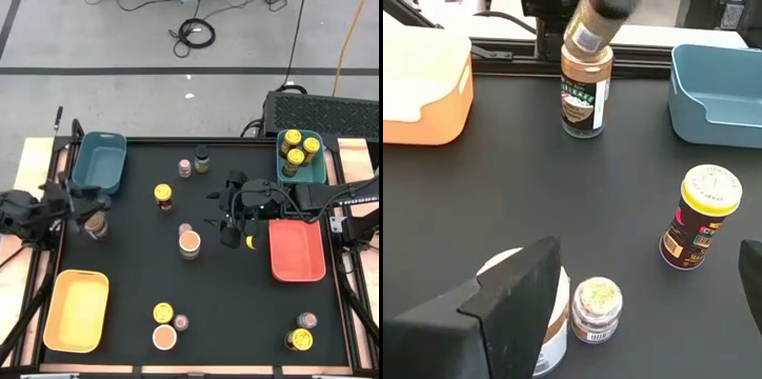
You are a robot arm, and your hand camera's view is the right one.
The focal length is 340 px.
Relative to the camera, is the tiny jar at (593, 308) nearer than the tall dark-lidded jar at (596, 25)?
yes

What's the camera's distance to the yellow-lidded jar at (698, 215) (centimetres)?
Close to 26.9cm.

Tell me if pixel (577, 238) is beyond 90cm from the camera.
no

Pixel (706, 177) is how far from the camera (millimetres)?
273mm or so.

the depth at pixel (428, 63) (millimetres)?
The camera is 486mm from pixel (428, 63).

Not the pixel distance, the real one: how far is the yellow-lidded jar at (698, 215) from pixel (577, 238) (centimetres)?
My estimate is 13.7cm.

